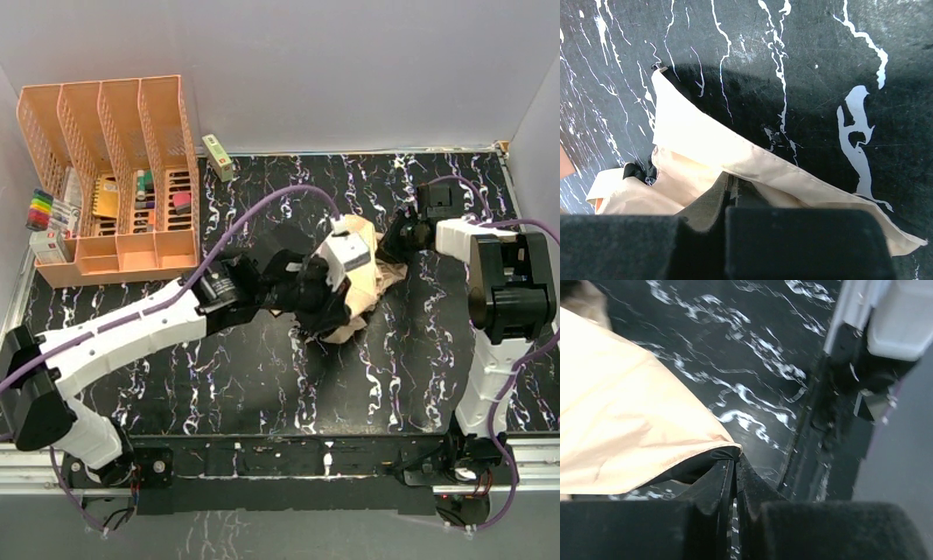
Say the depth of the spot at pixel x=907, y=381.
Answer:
474mm.
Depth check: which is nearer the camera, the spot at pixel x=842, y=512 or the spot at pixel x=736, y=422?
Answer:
The spot at pixel x=842, y=512.
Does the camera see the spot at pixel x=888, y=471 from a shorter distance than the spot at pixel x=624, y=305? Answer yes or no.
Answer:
No.
